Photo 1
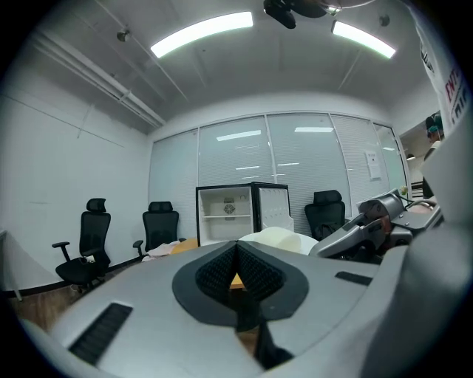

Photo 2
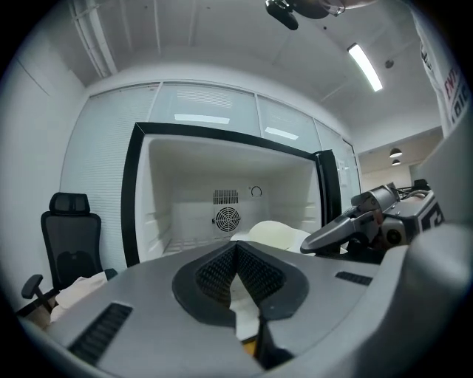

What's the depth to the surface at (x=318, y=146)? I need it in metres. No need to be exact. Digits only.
1.3
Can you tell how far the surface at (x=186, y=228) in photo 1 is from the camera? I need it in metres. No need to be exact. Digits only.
1.5
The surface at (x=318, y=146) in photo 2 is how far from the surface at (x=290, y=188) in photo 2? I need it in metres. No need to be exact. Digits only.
1.5
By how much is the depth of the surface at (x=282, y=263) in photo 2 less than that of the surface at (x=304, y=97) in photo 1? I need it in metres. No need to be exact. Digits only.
1.3
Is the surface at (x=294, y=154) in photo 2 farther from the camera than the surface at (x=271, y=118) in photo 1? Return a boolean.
False
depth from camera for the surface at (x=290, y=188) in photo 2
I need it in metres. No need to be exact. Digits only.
0.3
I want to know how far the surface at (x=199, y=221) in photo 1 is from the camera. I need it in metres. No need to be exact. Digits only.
0.7
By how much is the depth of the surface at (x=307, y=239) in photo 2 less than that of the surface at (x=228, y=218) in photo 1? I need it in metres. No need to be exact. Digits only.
0.8
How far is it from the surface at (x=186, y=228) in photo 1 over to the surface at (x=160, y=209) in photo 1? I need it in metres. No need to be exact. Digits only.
0.5
